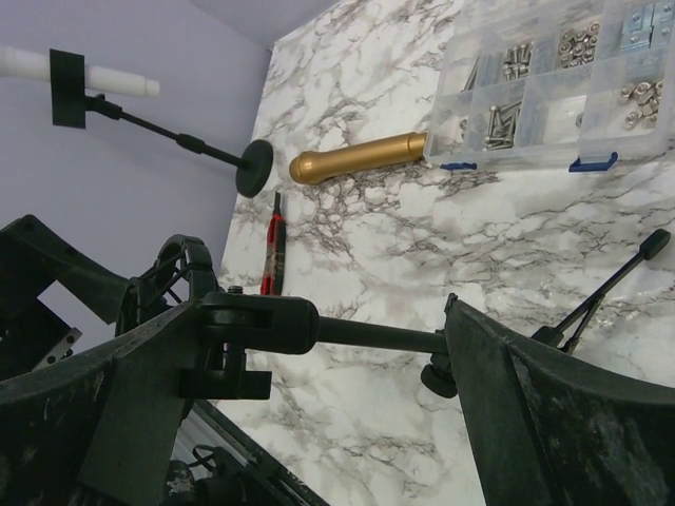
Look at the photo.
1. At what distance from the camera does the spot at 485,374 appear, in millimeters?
105 mm
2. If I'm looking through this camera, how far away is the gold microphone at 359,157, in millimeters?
508 mm
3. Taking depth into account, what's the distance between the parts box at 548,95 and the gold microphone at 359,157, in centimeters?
22 cm
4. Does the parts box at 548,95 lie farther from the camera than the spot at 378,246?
no
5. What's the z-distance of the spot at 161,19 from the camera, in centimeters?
75 cm
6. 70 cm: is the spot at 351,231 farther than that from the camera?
no
